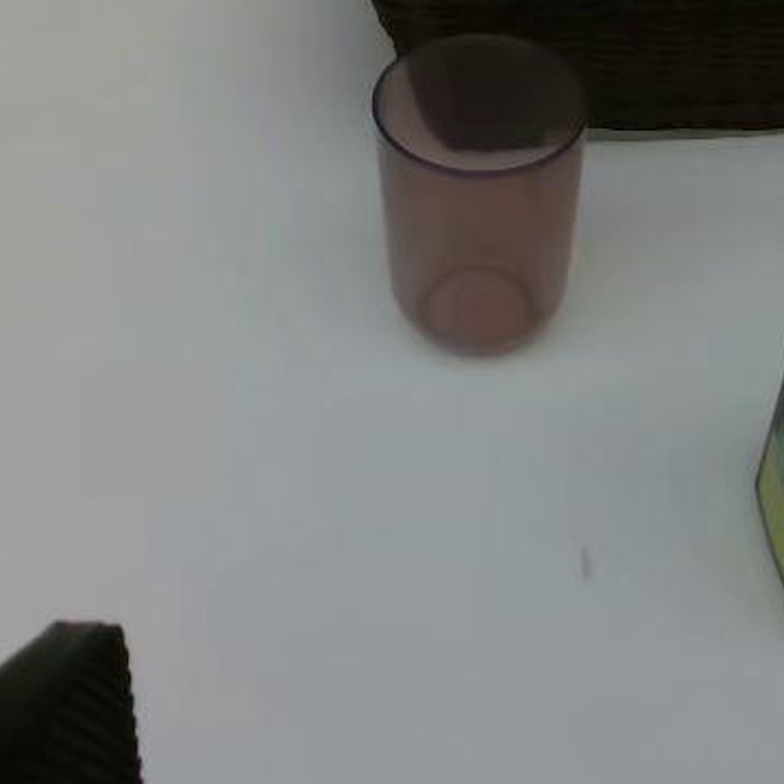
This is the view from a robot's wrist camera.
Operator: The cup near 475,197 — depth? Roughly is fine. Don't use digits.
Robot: Sixteen inches.
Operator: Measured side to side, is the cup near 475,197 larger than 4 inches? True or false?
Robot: False.
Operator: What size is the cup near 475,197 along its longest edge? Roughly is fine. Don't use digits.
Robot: Four inches.
